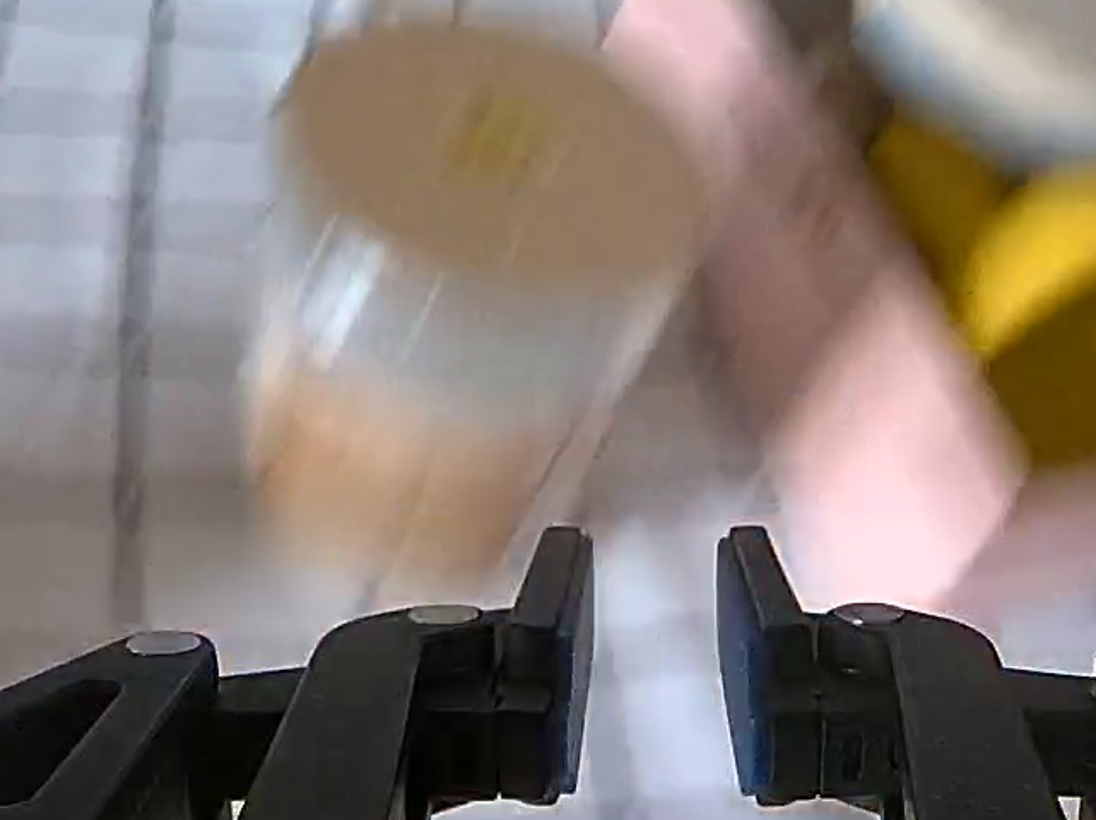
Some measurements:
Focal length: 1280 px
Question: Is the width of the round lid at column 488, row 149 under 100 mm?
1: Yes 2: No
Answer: 1

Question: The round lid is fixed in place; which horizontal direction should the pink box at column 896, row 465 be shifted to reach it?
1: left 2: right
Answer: 1

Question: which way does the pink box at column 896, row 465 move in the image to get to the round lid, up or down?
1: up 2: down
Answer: 1

